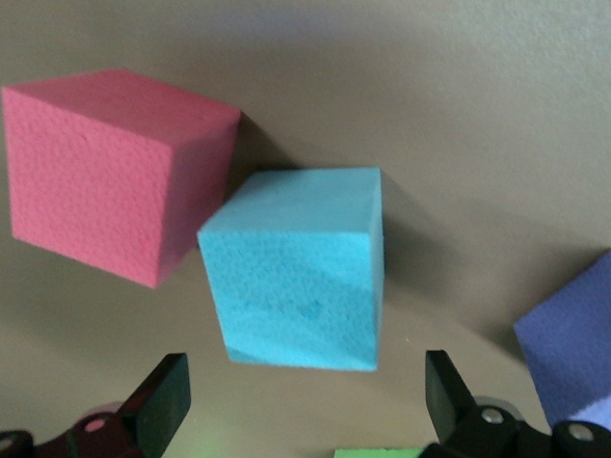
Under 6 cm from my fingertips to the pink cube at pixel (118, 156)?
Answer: no
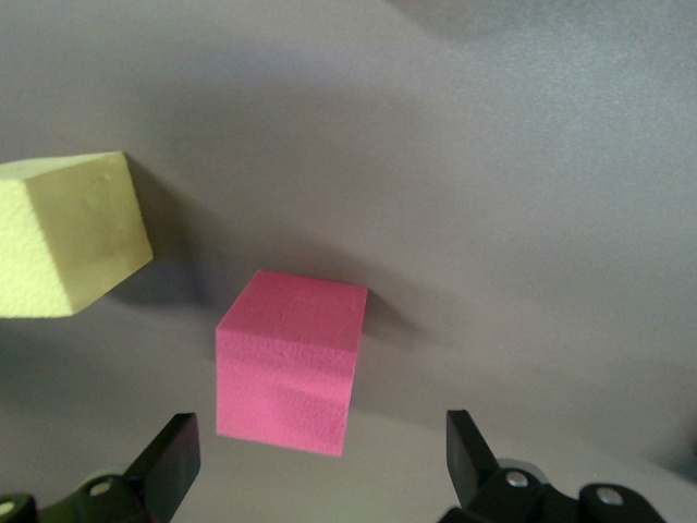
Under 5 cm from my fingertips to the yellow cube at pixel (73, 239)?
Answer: no
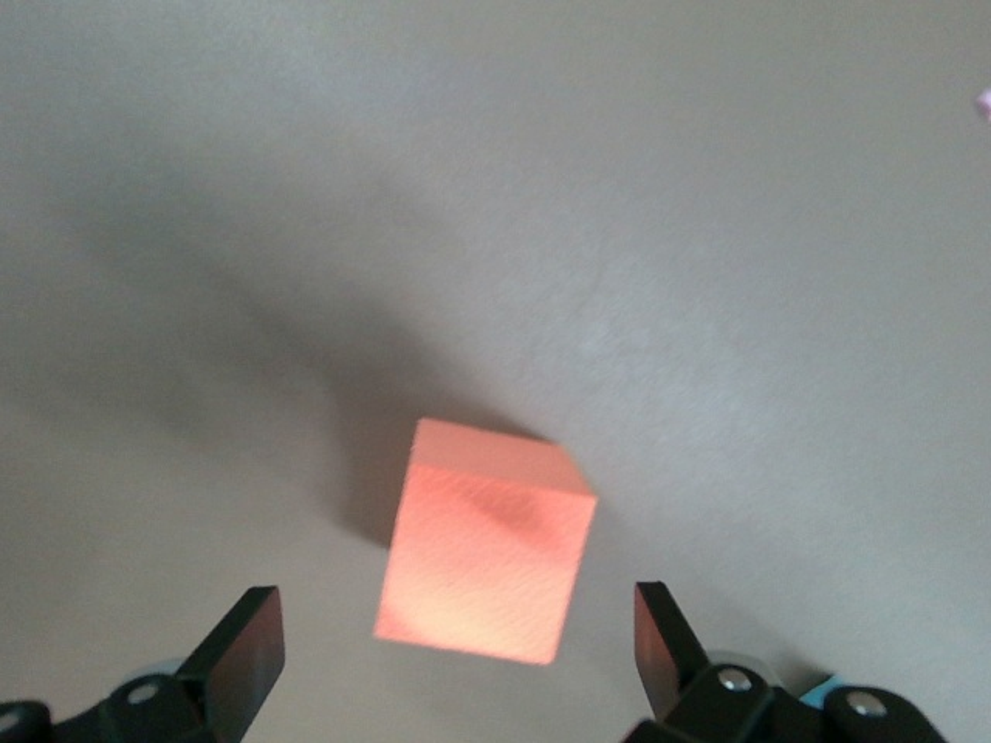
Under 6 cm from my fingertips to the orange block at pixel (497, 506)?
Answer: yes
